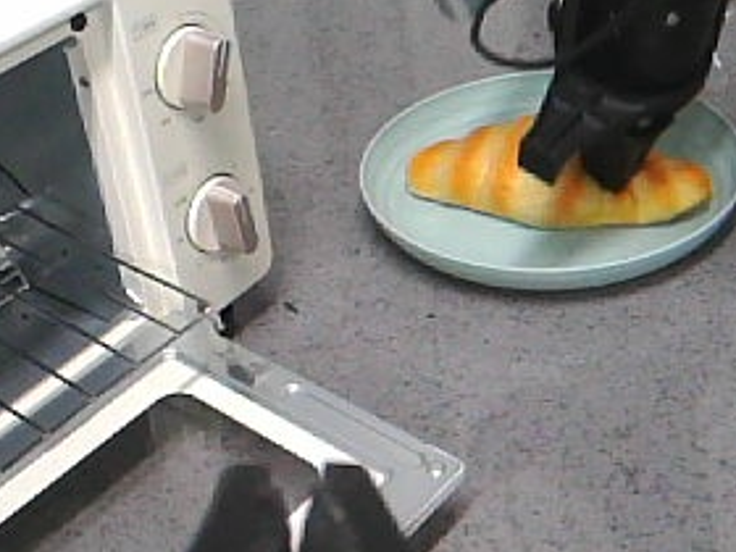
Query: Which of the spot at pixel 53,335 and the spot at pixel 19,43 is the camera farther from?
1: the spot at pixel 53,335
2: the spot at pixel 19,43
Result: 1
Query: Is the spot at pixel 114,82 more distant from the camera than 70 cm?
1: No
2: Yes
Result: 1
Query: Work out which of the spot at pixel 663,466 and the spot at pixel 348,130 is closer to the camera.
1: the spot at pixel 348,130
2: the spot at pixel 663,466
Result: 2
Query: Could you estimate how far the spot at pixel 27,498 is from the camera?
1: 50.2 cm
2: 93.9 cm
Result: 1
